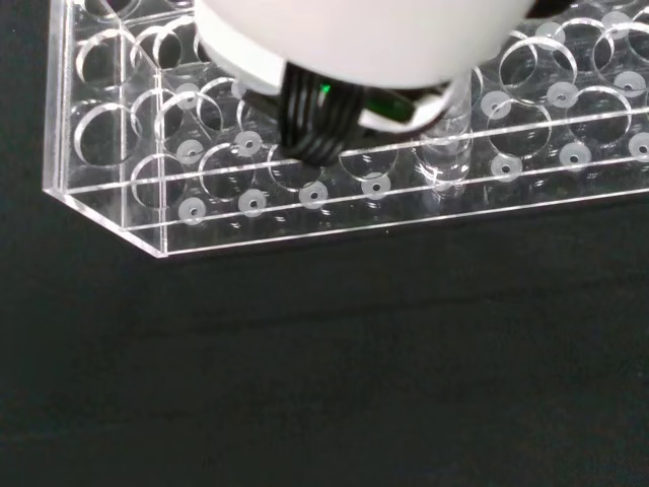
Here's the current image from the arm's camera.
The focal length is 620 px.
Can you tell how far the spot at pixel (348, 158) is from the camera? ~239 millimeters
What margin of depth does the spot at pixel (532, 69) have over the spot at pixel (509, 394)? ~33 millimeters
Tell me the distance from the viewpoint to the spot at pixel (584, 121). ~234 millimeters
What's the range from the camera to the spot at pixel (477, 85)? ~243 millimeters
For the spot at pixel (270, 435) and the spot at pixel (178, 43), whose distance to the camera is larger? the spot at pixel (178, 43)
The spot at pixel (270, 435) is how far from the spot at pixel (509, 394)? ~82 millimeters
